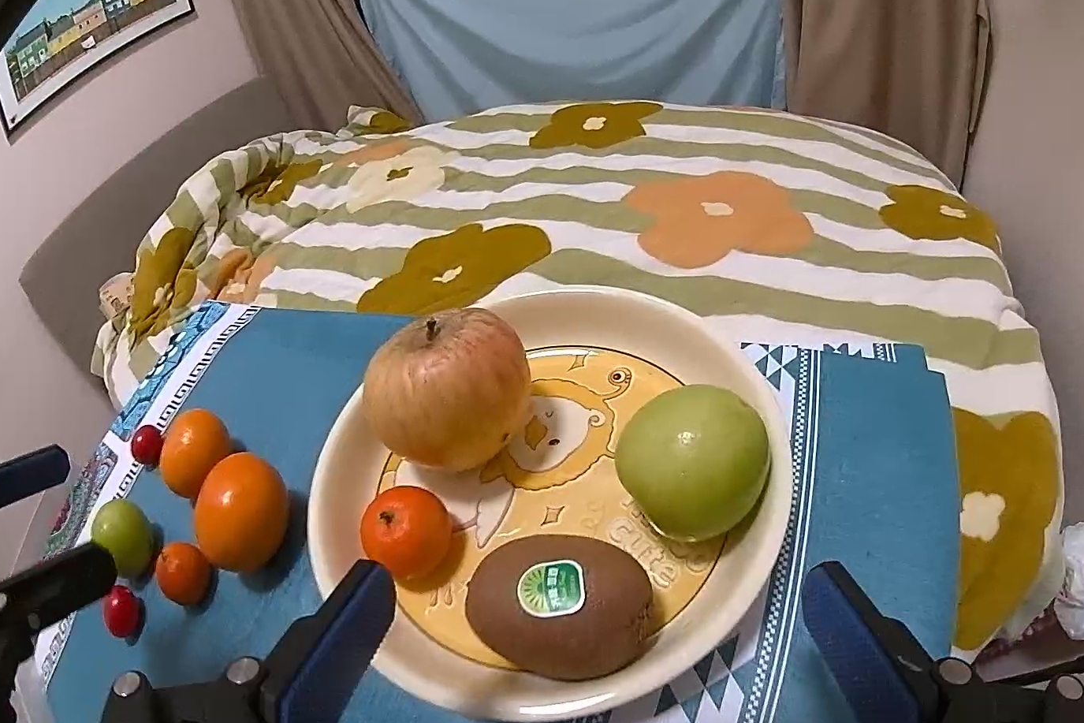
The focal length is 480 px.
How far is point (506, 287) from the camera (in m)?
0.60
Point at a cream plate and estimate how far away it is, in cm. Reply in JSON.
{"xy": [614, 326], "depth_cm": 24.1}
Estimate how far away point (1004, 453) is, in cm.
34.7
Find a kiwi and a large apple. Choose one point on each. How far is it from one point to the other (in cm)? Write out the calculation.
Kiwi: pixel (561, 608), depth ≈ 13.7 cm
Large apple: pixel (693, 455), depth ≈ 15.5 cm
Difference in the image plane ≈ 6.1 cm
Depth difference = 15.5 − 13.7 = 1.8 cm
Straight-line distance = √(difference in the image plane² + depth difference²) = √(6.1² + 1.8²) = 6.4 cm
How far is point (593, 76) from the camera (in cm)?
117.6
